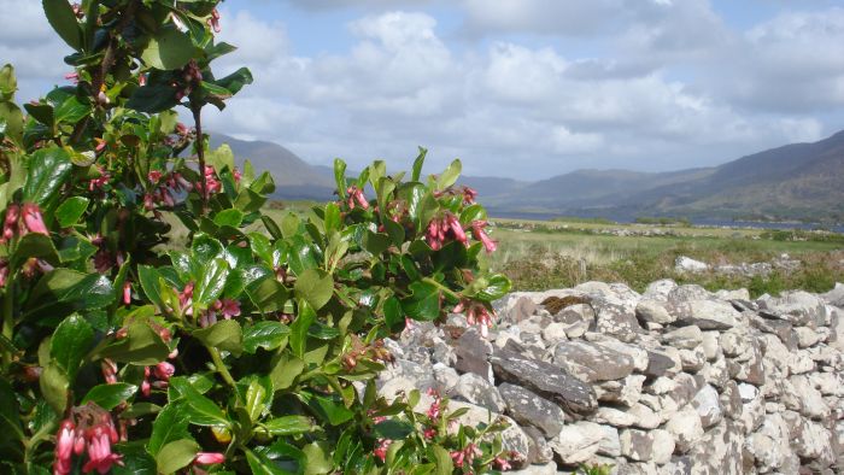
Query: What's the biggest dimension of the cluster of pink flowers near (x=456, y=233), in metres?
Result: 0.058 m
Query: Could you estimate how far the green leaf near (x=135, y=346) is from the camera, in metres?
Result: 0.620 m
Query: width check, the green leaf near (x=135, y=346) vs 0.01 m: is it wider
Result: yes
